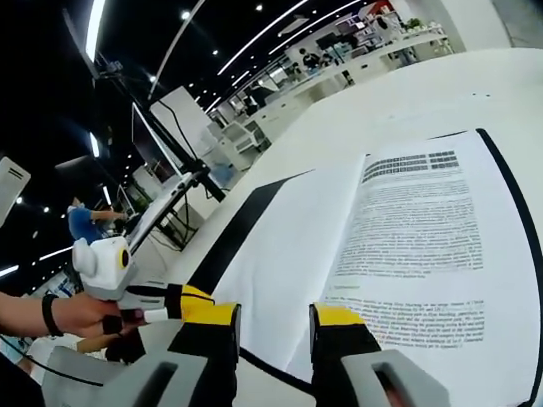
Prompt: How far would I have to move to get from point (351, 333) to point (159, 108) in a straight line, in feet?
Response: About 16.5 ft.

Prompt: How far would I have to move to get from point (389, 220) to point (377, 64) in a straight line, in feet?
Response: About 7.2 ft.

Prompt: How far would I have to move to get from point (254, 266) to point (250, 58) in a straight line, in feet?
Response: About 19.4 ft.

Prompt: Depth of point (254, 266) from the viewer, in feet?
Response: About 0.9 ft.

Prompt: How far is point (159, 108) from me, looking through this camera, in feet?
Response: About 12.7 ft.

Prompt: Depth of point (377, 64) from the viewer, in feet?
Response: About 5.2 ft.

